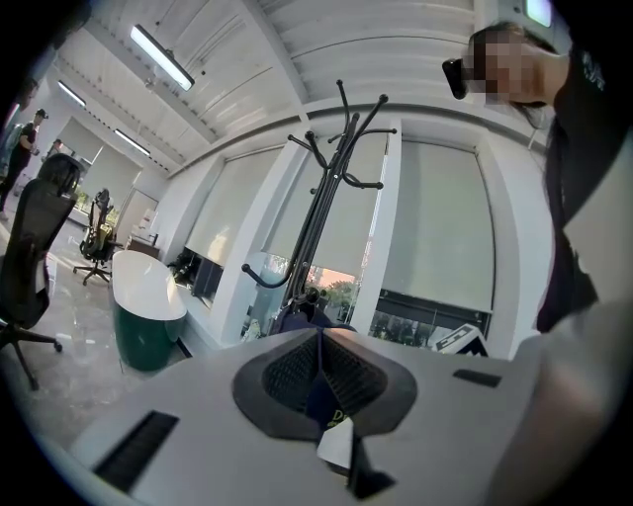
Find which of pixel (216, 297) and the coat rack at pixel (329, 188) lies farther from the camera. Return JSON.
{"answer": "pixel (216, 297)"}
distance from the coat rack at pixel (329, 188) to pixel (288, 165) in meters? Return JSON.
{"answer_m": 1.097}
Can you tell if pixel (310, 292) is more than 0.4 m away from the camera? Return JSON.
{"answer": false}
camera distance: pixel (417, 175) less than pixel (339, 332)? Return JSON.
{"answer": false}
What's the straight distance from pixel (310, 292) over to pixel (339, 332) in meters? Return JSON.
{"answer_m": 0.120}
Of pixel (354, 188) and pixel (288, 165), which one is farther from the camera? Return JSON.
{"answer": "pixel (288, 165)"}
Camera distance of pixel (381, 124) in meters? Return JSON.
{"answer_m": 1.101}
